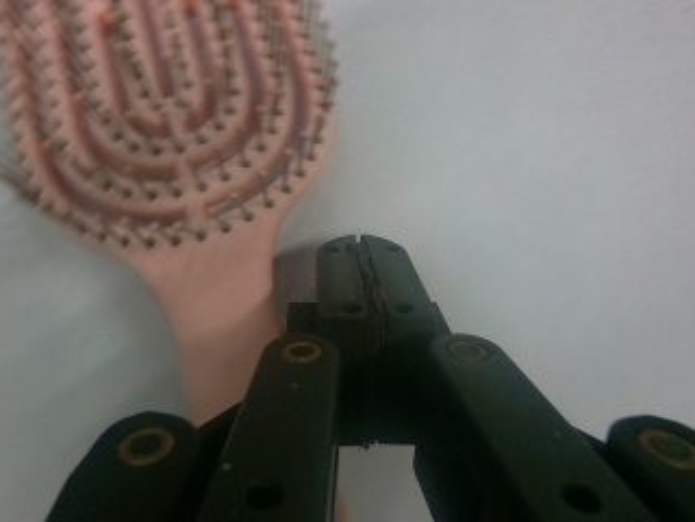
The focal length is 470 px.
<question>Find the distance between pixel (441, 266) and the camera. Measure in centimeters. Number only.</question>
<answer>11.7</answer>
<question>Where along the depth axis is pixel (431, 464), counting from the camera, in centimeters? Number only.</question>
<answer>7.3</answer>
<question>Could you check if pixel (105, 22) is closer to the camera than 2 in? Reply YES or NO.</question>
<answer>NO.</answer>
